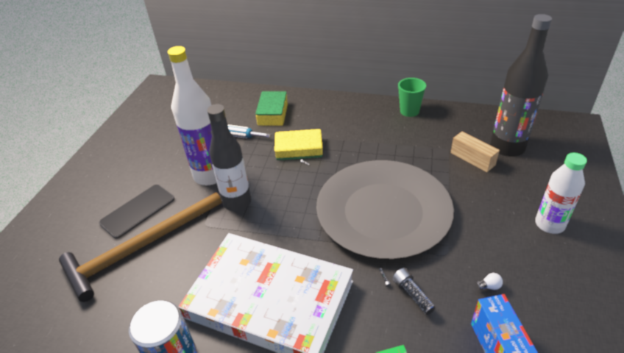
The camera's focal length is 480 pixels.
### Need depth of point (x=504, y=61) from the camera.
The depth is 1.222 metres.

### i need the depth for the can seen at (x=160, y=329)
It's about 0.674 metres away.

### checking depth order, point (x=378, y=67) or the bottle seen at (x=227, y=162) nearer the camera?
It looks like the bottle seen at (x=227, y=162) is nearer.

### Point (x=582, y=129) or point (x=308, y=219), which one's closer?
Point (x=308, y=219), it seems.

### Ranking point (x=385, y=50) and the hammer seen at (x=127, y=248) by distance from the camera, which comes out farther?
Point (x=385, y=50) sits farther back.

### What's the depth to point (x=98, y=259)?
Estimated at 0.882 metres.

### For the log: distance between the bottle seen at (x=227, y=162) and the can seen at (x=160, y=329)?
Straight line: 0.333 metres.

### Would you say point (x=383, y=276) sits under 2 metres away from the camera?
yes

